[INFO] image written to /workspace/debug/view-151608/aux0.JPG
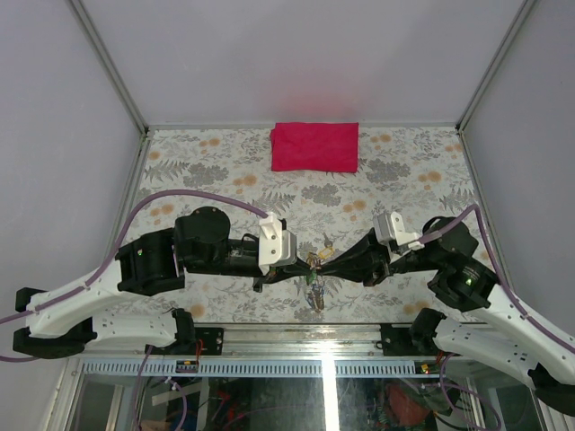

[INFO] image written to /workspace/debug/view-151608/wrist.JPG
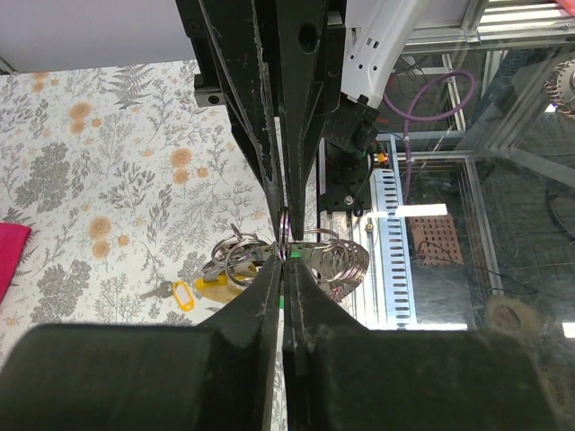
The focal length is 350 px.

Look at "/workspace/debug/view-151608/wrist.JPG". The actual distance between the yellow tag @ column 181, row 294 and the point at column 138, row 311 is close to 6.9 centimetres.
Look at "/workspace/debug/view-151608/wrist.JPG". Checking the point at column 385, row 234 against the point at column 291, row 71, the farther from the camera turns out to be the point at column 385, row 234.
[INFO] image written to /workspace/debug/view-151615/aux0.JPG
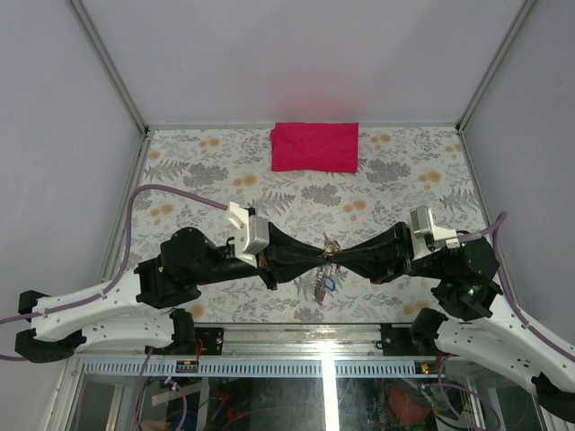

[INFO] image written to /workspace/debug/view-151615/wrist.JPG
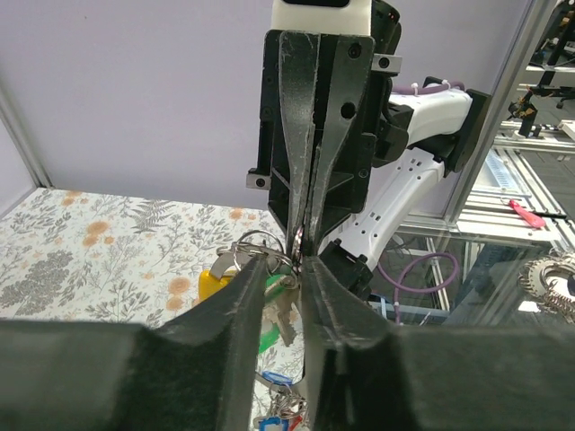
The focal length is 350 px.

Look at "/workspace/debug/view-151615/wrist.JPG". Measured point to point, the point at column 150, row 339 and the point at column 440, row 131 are 49.6 centimetres apart.
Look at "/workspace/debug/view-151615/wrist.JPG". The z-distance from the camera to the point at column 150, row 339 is 3.3 centimetres.
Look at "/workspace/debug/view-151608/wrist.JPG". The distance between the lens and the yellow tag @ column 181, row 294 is 52.3 centimetres.
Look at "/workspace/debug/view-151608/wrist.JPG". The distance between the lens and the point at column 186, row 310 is 51.4 centimetres.
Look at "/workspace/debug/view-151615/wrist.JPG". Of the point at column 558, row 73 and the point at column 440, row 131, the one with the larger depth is the point at column 558, row 73.
